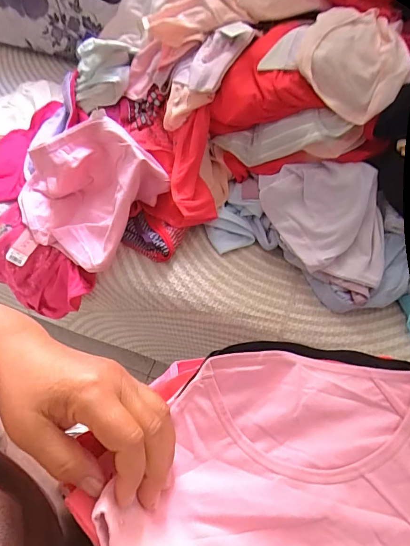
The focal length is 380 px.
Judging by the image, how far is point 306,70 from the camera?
1.663 ft

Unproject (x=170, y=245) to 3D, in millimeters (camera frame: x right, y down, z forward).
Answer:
(-52, -41, 575)

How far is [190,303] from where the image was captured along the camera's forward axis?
1.797ft

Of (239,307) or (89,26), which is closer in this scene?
(239,307)

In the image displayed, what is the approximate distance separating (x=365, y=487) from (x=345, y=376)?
0.078m

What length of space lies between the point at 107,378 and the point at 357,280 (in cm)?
37.8

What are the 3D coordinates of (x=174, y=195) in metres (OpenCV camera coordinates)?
(-0.046, -0.116, 0.570)

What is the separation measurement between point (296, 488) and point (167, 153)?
0.517 meters

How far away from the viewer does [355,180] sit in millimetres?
507

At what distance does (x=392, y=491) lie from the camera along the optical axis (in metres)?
0.260

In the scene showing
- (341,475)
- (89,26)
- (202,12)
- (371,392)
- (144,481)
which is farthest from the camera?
(89,26)

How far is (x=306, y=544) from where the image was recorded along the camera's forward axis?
248mm

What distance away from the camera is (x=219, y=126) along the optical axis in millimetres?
579

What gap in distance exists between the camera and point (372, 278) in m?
0.508

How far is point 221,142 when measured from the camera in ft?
1.982

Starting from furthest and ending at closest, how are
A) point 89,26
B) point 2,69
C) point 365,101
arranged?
point 2,69, point 89,26, point 365,101

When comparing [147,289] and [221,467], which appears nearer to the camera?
[221,467]

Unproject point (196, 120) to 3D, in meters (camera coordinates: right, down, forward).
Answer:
(-0.013, -0.226, 0.570)

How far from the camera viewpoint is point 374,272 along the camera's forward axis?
50.8cm

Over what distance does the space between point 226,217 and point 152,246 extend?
127mm

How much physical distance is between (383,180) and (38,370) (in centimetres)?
48.2

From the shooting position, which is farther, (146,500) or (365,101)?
(365,101)

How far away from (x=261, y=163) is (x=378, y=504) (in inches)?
17.66
